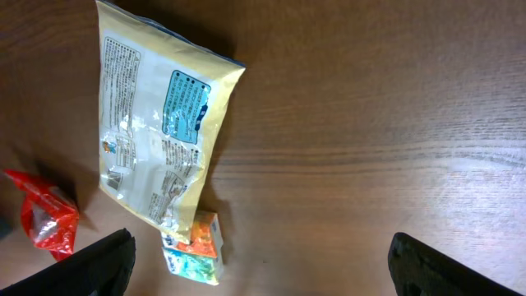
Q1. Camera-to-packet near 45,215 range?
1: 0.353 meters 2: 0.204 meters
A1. 1

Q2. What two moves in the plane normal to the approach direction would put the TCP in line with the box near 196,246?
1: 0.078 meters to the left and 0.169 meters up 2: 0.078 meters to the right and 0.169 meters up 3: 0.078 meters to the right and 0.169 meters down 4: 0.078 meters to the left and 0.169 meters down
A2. 4

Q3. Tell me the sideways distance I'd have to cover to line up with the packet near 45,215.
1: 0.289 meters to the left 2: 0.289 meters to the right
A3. 1

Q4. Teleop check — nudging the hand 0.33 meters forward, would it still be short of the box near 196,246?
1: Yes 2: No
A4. 2

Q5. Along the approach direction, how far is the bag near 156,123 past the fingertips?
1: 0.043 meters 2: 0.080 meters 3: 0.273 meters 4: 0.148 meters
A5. 4

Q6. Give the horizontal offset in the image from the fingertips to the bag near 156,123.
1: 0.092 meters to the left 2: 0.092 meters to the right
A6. 1

